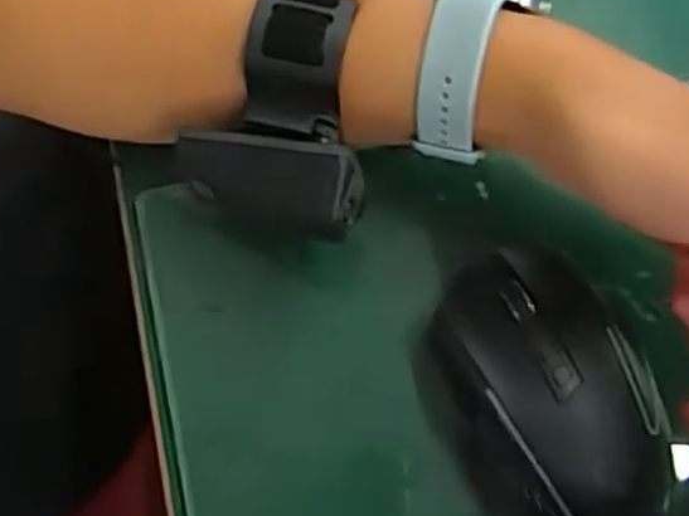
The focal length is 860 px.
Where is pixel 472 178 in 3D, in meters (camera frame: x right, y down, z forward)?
(0.055, -0.034, 0.370)

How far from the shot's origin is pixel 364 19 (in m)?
0.300

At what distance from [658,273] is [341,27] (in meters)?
0.168

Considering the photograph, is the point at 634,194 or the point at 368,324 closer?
the point at 634,194

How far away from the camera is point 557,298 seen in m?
0.325

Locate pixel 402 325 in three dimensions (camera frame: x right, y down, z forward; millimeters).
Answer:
(37, 43, 542)

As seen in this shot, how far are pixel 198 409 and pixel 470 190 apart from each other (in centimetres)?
24.1

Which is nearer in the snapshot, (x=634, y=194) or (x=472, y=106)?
(x=634, y=194)

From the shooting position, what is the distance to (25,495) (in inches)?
19.03

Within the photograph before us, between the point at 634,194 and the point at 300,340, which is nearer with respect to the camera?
the point at 634,194

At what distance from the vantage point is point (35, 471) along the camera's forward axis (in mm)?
490

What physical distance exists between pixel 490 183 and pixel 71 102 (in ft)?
0.578

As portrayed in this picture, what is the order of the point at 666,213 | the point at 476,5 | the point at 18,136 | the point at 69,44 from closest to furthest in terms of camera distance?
the point at 666,213 < the point at 476,5 < the point at 69,44 < the point at 18,136

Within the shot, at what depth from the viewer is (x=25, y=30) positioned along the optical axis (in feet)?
1.059

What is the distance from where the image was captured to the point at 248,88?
316mm

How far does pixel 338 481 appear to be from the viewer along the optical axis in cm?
51.1

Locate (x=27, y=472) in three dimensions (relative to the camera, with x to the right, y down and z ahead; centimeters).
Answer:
(-18.0, 12.2, 48.7)

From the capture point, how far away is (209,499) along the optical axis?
1.632ft

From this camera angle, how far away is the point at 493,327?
12.71 inches

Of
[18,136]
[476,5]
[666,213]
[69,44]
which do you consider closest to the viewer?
[666,213]

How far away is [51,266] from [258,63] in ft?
0.871

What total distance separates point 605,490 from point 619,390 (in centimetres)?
3.7

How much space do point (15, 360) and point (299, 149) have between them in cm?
28.1
